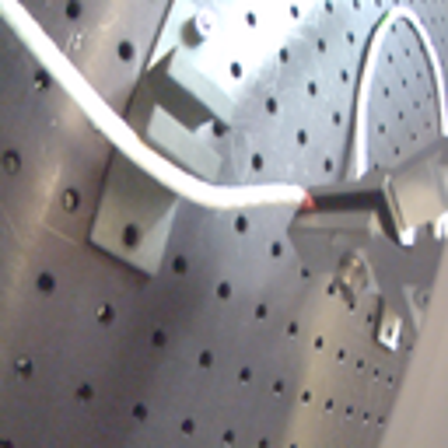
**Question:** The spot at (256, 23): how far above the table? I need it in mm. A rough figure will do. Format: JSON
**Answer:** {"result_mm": 0}

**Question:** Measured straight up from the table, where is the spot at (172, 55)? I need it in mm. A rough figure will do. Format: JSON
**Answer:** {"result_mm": 27}

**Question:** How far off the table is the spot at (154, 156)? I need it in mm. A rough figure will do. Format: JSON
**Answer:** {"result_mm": 28}

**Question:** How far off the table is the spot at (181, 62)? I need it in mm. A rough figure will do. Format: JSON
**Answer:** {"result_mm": 28}

